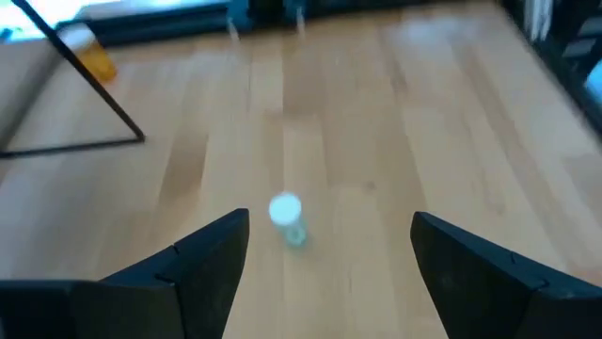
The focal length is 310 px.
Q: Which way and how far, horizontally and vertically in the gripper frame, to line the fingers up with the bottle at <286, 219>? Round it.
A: Go 0.02 meters to the left and 0.06 meters down.
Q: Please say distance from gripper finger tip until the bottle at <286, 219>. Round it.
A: 0.13 meters in a straight line.
